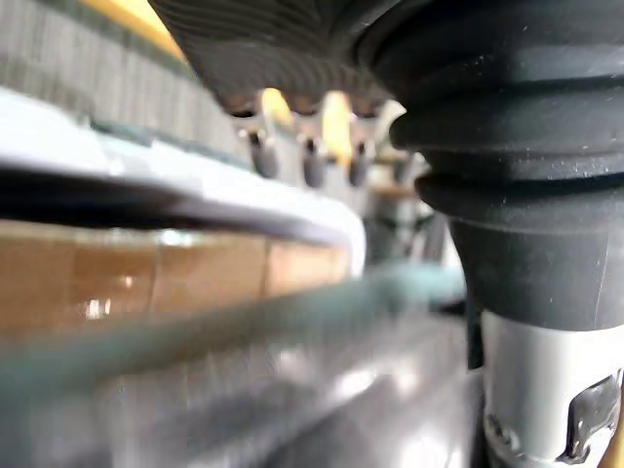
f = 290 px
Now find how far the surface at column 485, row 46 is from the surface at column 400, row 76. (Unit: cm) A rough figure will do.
2
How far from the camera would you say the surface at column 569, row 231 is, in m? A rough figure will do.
0.05
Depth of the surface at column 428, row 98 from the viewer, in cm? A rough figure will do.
6
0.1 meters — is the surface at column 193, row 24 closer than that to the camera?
yep
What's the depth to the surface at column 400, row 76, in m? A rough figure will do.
0.07
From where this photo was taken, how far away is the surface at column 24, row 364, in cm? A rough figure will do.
12
